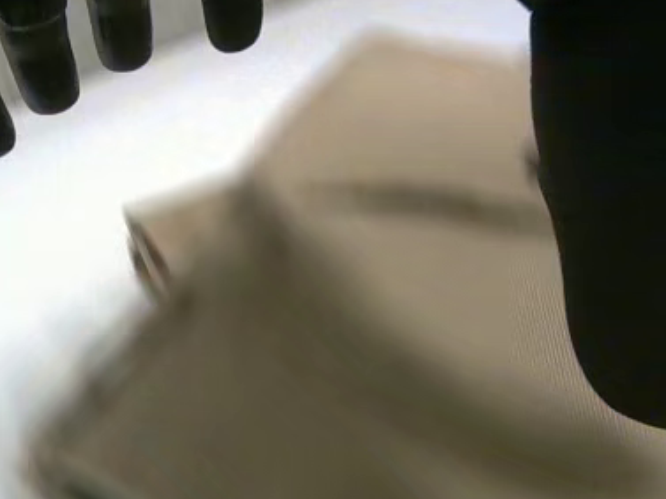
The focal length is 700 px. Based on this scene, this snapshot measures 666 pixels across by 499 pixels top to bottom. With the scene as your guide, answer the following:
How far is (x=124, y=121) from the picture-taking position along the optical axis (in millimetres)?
571

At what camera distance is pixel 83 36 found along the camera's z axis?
2.170 ft

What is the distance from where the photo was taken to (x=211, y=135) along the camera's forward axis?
53.4 cm

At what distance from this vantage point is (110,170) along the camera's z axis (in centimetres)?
50.4

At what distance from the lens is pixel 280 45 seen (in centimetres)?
65.6

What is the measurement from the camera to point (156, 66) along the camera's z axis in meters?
0.672

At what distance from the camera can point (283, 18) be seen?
2.420ft

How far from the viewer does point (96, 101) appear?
622mm
